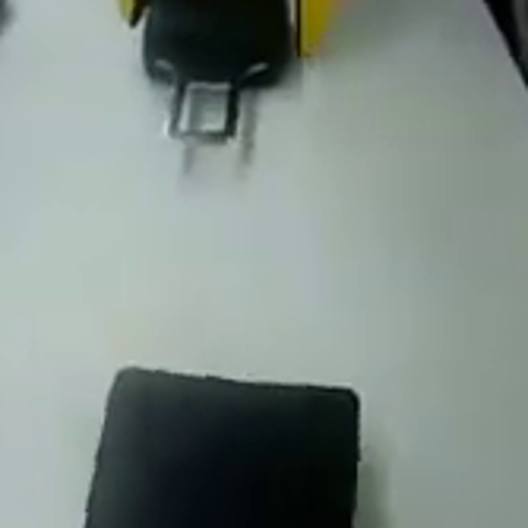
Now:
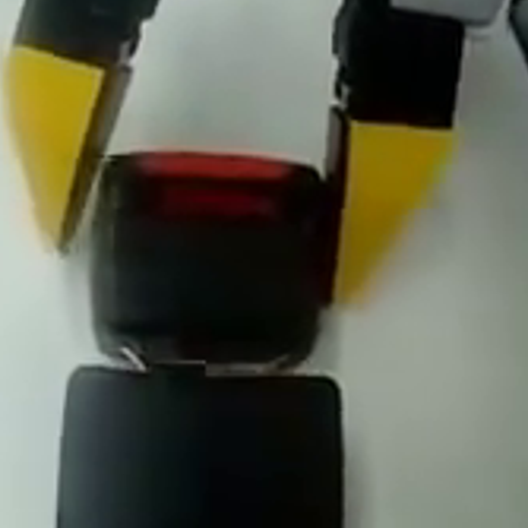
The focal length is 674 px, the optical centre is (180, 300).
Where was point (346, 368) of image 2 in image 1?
[358, 388]
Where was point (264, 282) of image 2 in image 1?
moved
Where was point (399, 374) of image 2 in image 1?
[410, 393]
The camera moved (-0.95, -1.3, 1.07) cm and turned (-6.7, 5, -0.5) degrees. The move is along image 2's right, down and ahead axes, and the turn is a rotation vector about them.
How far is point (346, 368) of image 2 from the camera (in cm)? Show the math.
Same point in image 1: (358, 388)
Lens distortion: small
Without the rotation = (358, 388) rotated by (6.7, -5, 0.5) degrees = (295, 309)
Shift in y = 309 − 368 = -59 px
Pixels from centre = 309 − 300 = 9 px
Depth = (focal length × move down − pixels from centre × move ahead) / shift = (674 × (-1.3) − 9 × 1.07) / (-59) = (-876.2 − 9.63) / (-59) = -885.83 / (-59) = 15.0 cm
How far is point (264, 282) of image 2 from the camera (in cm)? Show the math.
Same point in image 1: it moved, so can't triangulate
Depth ≈ 13.5 cm
